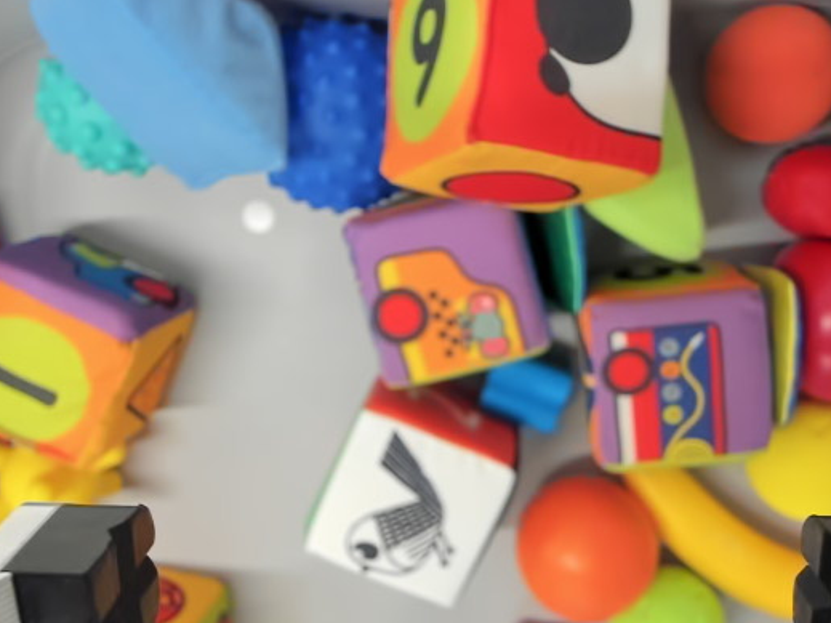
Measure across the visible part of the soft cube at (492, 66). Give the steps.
True span ≈ 10.2 cm
Edges: (388, 61), (668, 76)
Span in pixels = √((668 - 388)² + (76 - 61)²) = 280 px
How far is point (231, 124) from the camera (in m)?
0.309
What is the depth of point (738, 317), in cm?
35.1
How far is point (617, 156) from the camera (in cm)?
27.2
